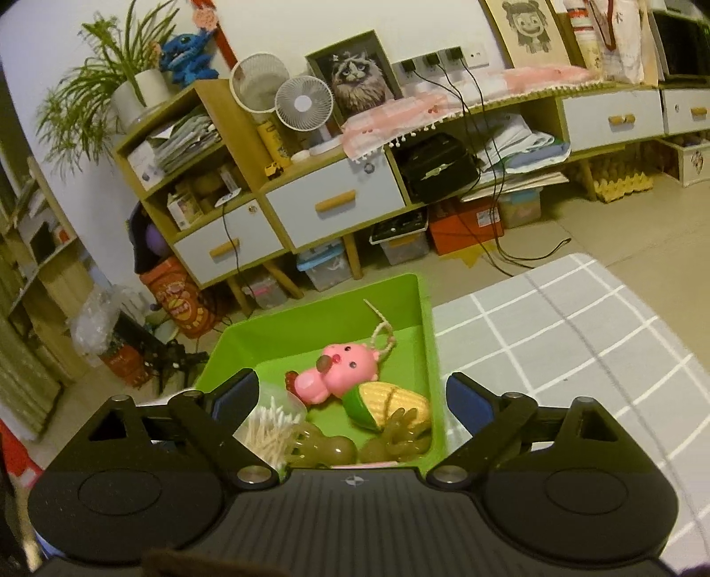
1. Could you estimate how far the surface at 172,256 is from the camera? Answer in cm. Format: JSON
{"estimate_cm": 110.2}
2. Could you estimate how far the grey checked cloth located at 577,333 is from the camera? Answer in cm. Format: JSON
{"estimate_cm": 25.6}
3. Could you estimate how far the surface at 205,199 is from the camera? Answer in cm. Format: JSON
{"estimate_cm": 103.5}
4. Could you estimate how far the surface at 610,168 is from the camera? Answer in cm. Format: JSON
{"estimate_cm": 89.0}
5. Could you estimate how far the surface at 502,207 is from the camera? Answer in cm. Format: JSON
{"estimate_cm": 91.2}
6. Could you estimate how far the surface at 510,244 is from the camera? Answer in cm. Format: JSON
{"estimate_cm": 90.9}
